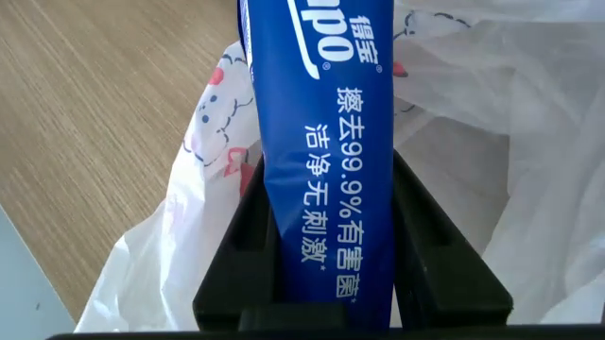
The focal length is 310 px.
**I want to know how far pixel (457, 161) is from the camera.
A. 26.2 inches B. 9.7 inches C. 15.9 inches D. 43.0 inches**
B

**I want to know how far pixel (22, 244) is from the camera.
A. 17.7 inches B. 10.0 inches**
B

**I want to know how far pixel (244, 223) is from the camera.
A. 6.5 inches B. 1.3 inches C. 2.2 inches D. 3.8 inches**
D

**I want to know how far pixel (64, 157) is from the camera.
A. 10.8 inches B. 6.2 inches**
A

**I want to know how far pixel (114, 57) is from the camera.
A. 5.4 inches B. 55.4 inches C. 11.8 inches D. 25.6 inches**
C

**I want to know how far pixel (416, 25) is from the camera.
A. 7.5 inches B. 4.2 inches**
A

